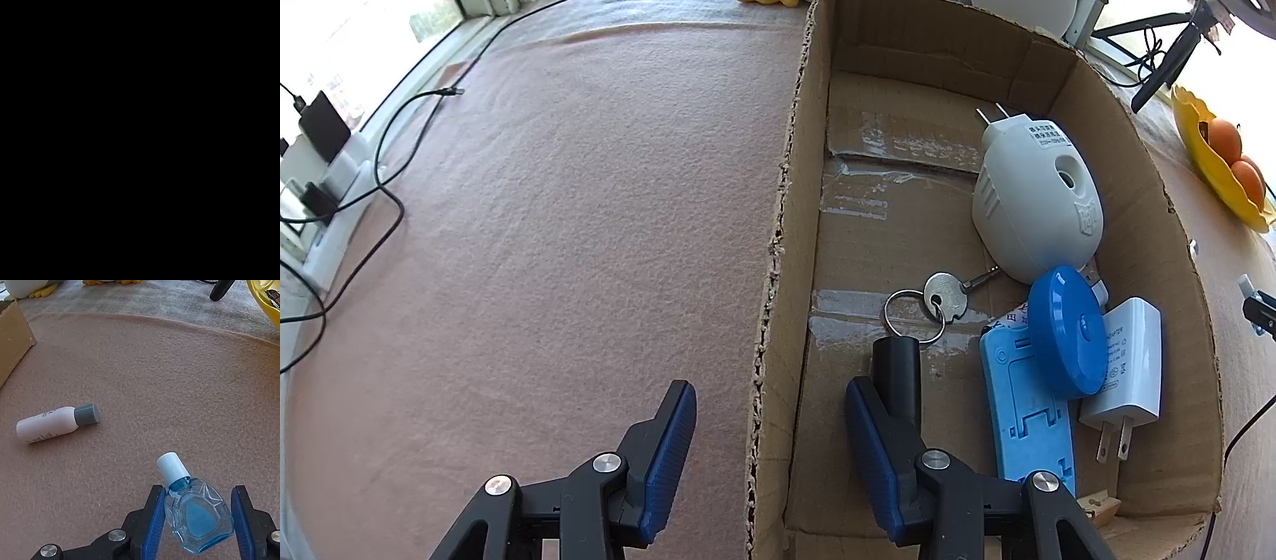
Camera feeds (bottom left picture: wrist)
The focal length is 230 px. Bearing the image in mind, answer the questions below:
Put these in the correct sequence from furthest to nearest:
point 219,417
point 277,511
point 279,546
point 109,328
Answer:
1. point 109,328
2. point 219,417
3. point 277,511
4. point 279,546

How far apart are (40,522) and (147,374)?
147mm

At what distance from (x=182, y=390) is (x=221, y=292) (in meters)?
0.155

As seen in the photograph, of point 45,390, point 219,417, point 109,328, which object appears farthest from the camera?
point 109,328

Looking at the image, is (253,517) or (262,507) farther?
(262,507)

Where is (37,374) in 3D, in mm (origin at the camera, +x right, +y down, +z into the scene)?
(-113, -49, 231)

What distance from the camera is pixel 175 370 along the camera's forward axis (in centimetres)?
19.5

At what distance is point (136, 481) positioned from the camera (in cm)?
15.2

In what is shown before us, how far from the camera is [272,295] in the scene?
0.182 meters

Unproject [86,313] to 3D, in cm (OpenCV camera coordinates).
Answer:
(-7.5, -13.4, 27.3)

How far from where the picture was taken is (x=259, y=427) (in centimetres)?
15.4

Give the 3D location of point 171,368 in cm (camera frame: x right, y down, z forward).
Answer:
(2.6, -4.4, 19.7)

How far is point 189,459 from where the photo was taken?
0.501ft

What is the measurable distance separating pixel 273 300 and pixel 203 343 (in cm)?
8.8

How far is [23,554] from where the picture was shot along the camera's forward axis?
140mm

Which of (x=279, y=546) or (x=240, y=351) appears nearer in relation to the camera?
(x=279, y=546)

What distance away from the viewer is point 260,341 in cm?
19.8

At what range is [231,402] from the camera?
168 mm

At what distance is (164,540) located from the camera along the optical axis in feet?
0.423

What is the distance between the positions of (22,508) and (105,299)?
271 mm

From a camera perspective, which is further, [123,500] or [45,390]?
[45,390]

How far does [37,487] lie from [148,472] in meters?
0.090

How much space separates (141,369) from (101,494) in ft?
0.361
